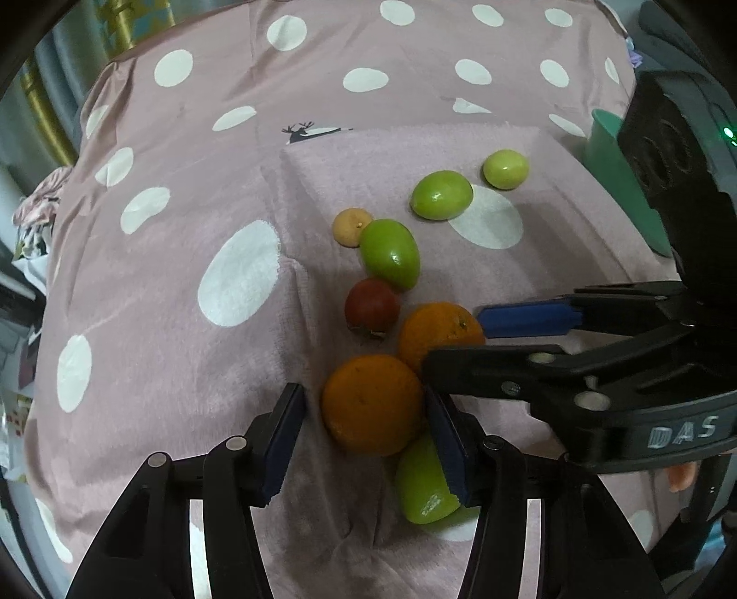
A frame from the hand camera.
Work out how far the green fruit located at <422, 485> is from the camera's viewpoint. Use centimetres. 9.5
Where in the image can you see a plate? Not in this picture.
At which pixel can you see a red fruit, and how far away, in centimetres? <372, 305>, 14.5 cm
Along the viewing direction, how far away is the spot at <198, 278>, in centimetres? 17.1
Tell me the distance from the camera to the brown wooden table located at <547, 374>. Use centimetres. Not visible.
